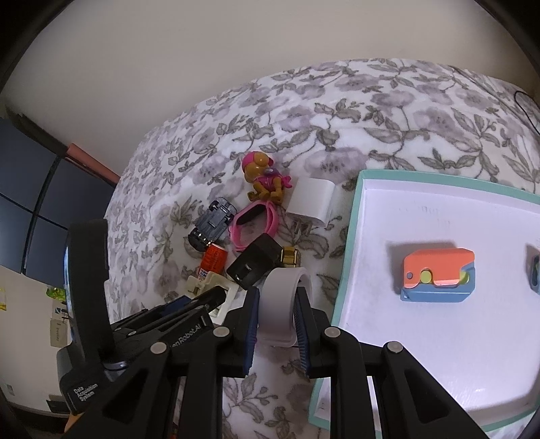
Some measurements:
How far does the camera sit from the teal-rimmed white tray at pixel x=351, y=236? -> about 16.9 centimetres
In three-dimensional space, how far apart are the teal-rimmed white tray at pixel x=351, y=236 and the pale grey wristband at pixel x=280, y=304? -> about 9.2 centimetres
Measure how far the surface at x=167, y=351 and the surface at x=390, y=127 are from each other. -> about 29.9 centimetres
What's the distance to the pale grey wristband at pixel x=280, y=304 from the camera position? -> about 11.3 centimetres
